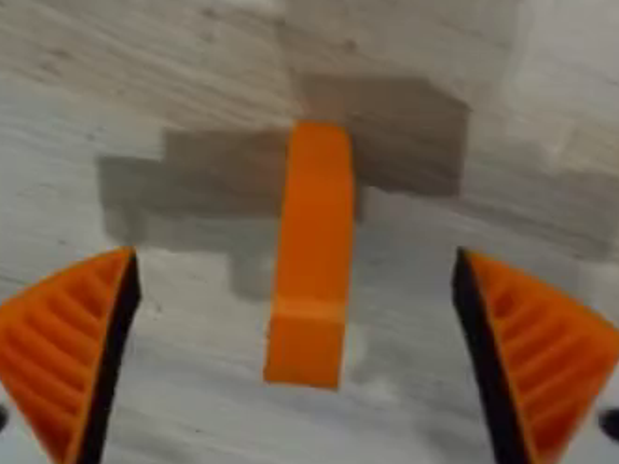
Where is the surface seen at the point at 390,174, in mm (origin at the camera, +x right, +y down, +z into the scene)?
(29, -21, 246)

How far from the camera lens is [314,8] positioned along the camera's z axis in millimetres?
220

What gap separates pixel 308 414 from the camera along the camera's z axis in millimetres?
298

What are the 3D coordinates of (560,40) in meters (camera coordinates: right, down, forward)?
(0.081, -0.063, 0.225)

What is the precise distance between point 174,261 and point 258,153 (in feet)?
0.183

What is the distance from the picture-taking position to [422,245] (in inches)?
10.21

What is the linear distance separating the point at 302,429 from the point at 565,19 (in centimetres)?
19.5

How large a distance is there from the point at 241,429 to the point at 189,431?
0.93 inches

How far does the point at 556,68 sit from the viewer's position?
229mm

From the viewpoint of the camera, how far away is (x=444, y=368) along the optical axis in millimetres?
286

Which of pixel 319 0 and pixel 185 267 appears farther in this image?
pixel 185 267

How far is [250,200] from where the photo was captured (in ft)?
0.822

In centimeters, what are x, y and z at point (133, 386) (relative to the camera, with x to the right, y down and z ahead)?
(-7.6, 6.7, 29.1)

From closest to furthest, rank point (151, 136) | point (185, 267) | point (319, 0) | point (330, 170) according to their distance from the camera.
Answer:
point (330, 170) < point (319, 0) < point (151, 136) < point (185, 267)

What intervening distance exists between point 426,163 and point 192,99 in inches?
3.33

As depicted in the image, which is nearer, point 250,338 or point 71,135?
point 71,135

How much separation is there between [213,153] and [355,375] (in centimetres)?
11.3

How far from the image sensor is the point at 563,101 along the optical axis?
9.22 inches

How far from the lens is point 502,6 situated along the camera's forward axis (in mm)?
220

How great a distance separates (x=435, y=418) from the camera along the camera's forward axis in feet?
0.979

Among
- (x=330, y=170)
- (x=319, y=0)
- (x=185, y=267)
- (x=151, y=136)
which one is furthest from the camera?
(x=185, y=267)

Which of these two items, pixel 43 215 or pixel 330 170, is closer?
pixel 330 170

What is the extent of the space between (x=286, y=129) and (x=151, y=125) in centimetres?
4.7
